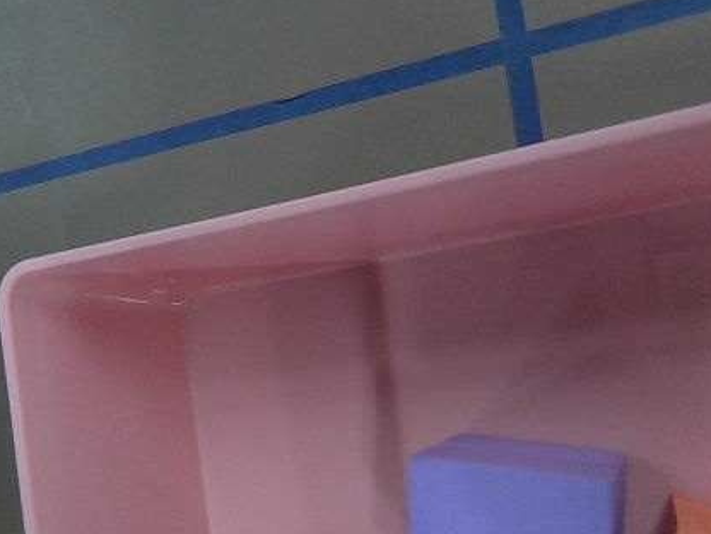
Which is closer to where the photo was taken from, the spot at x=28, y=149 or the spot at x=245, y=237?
spot at x=245, y=237
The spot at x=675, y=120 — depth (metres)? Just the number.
0.195
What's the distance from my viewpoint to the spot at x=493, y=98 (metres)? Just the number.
0.315
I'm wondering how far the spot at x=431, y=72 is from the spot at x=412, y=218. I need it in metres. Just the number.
0.093
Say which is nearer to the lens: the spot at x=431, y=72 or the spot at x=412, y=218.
spot at x=412, y=218
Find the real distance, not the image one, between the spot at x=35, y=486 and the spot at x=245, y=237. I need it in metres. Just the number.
0.113
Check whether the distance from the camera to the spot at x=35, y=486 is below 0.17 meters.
No
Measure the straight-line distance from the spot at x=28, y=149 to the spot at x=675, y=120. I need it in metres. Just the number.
0.316
